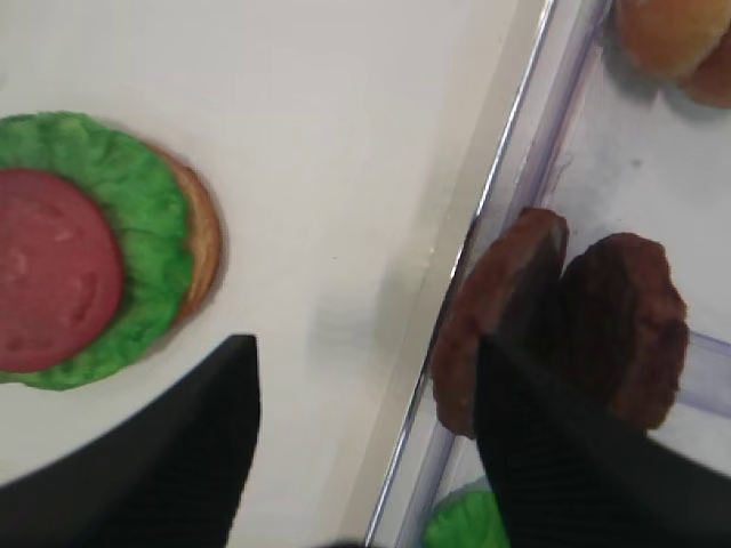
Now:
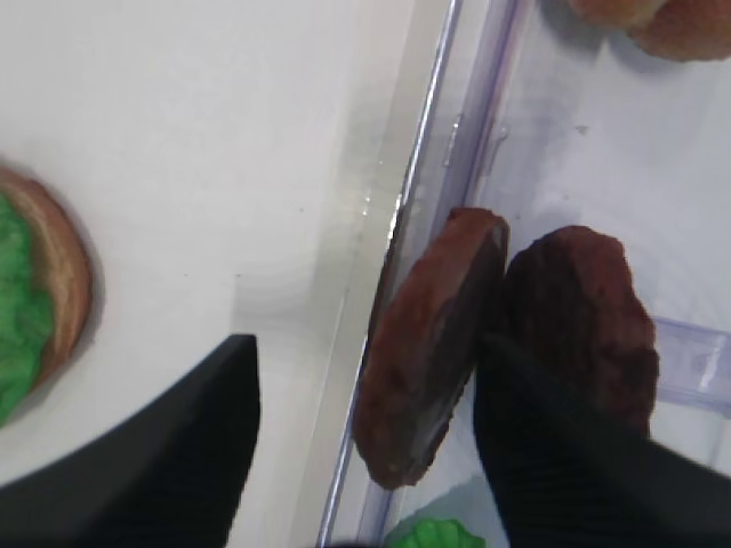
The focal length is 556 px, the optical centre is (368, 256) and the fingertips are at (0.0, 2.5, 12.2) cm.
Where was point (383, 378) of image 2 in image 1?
[463, 326]
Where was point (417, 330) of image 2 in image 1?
[493, 290]
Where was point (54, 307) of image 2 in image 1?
[194, 265]
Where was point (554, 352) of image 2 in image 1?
[601, 331]
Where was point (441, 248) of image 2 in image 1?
[513, 233]
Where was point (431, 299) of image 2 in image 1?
[505, 268]
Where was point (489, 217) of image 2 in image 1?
[553, 217]
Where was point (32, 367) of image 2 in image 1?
[172, 310]
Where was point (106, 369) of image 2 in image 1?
[221, 325]
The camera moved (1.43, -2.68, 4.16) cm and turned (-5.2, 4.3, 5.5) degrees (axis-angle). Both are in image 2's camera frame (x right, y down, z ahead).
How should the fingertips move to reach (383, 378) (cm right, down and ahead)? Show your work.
Same point in image 1: (463, 326)
Lens distortion: small
Without the rotation = (463, 326) rotated by (5.2, -4.3, -5.5) degrees = (424, 268)
Parallax in y = 268 − 378 = -110 px
Pixels from centre = 268 − 256 = 12 px
Depth = (focal length × move down − pixels from centre × move ahead) ÷ parallax = (556 × (-2.68) − 12 × 4.16) ÷ (-110) = (-1490.08 − 49.92) ÷ (-110) = -1540 ÷ (-110) = 14.0 cm
Right of the camera = (x − centre x) × depth ÷ focal length = (383 − 368) × 14.0 ÷ 556 = 0.4 cm
Down from the camera = (y − centre y) × depth ÷ focal length = (378 − 256) × 14.0 ÷ 556 = 3.1 cm
From the fingertips = (right, down, depth) − fingertips = (0.4, 3.1, 14.0) − (0.0, 2.5, 12.2) = (0.4, 0.6, 1.8) cm
Between the fingers? maybe
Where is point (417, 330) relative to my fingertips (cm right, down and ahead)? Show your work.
Same point in image 1: (493, 290)
Lens distortion: small
Without the rotation = (493, 290) rotated by (5.2, -4.3, -5.5) degrees = (450, 229)
Parallax in y = 229 − 330 = -101 px
Pixels from centre = 229 − 256 = -27 px
Depth = (focal length × move down − pixels from centre × move ahead) ÷ parallax = (556 × (-2.68) − (-27) × 4.16) ÷ (-101) = (-1490.08 − (-112.32)) ÷ (-101) = -1377.76 ÷ (-101) = 13.6 cm
Right of the camera = (x − centre x) × depth ÷ focal length = (417 − 368) × 13.6 ÷ 556 = 1.2 cm
Down from the camera = (y − centre y) × depth ÷ focal length = (330 − 256) × 13.6 ÷ 556 = 1.8 cm
From the fingertips = (right, down, depth) − fingertips = (1.2, 1.8, 13.6) − (0.0, 2.5, 12.2) = (1.2, -0.7, 1.4) cm
Between the fingers? no
